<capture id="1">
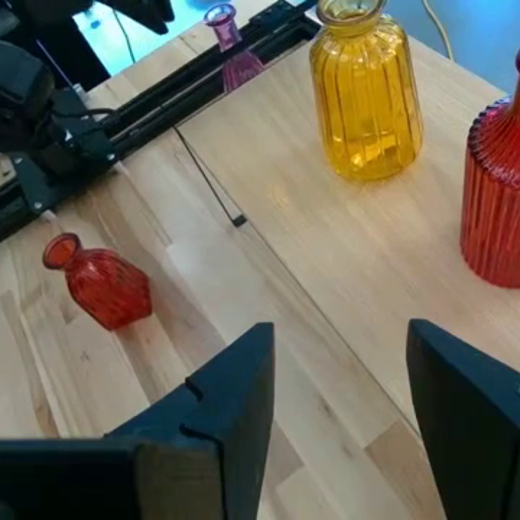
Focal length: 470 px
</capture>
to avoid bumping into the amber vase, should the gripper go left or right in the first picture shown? left
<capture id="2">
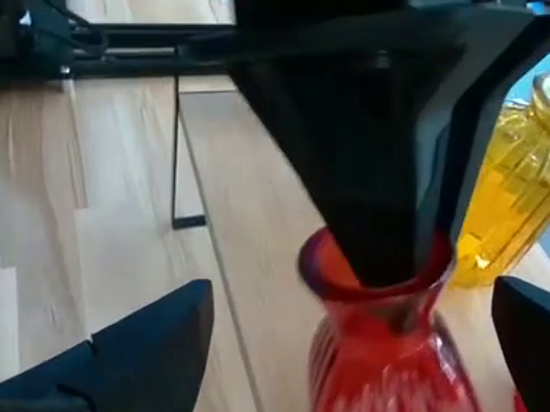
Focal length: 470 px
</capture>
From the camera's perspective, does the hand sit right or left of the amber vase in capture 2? left
